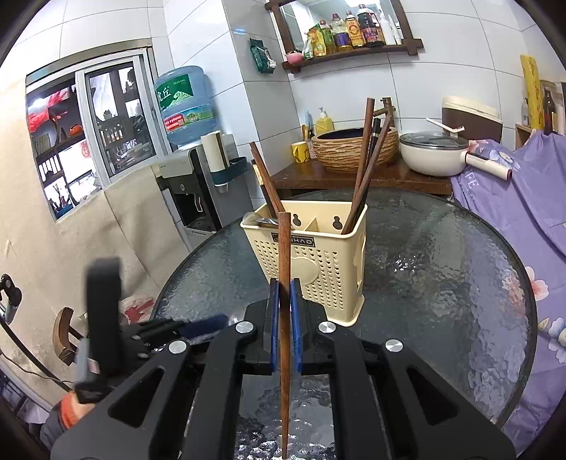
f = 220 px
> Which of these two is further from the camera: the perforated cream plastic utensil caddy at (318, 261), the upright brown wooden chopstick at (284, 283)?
perforated cream plastic utensil caddy
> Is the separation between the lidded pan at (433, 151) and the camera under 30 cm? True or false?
false
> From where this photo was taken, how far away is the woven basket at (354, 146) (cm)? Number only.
71.3
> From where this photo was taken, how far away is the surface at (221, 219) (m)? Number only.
1.023
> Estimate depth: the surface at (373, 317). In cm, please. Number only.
27.3
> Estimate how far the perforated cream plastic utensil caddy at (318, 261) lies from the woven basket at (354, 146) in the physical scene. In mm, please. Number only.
623
